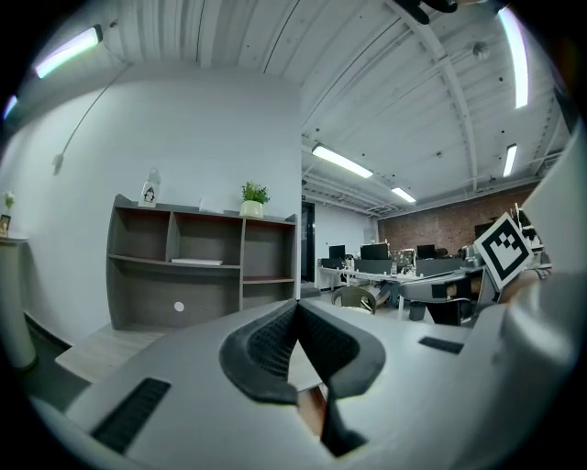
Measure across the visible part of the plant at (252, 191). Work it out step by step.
Real span ~ 11.1 cm
Edge pixels: (242, 190), (266, 194)
Apparent span = sqrt((266 - 242)**2 + (194 - 190)**2) = 24 px
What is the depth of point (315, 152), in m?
1.60
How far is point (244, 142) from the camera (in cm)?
71.5
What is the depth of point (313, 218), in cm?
375.4
